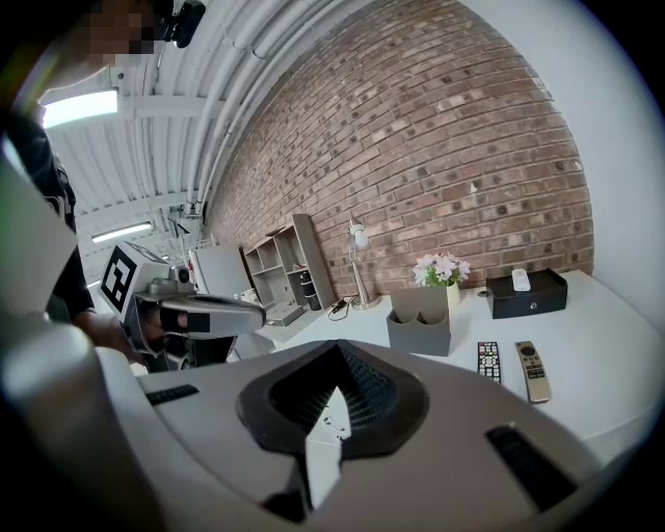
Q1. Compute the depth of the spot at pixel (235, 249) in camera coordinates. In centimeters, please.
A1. 169.7 centimeters

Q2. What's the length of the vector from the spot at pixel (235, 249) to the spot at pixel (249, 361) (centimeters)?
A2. 202.0 centimeters

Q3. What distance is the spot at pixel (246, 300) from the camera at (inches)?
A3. 44.0 inches

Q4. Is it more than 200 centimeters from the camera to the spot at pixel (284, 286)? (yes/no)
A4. no

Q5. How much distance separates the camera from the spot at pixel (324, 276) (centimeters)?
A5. 99.6 centimeters

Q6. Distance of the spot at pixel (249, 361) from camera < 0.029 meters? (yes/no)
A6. no

